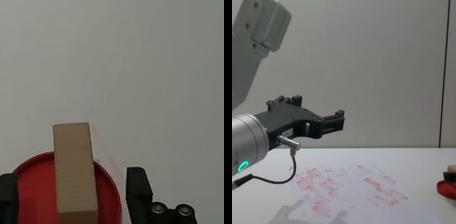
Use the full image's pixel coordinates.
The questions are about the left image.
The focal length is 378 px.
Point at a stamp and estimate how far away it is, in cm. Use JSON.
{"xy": [73, 177], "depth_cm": 17.0}
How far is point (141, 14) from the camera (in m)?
0.296
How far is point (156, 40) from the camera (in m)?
0.279
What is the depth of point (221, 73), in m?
0.260
